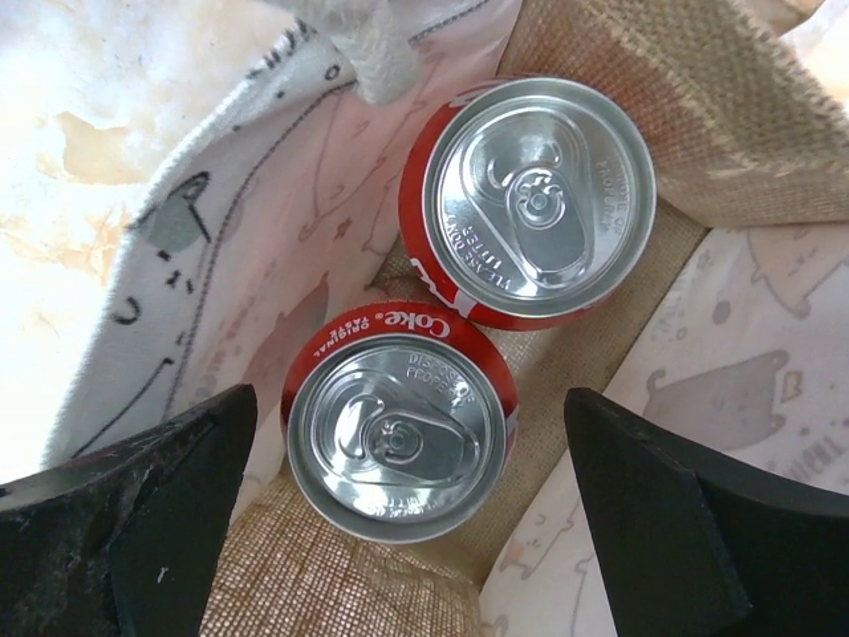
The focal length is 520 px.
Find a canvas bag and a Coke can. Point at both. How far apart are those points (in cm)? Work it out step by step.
Canvas bag: pixel (653, 47), depth ≈ 9.9 cm
Coke can: pixel (528, 191), depth ≈ 11.5 cm
Gap in the image plane ≈ 3.2 cm
Depth gap = 11.5 − 9.9 = 1.6 cm
Total distance = √(gap in the image plane² + depth gap²) = √(3.2² + 1.6²) = 3.6 cm
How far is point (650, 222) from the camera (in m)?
0.116
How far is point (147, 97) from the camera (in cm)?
22.3
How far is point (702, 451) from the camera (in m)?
0.095
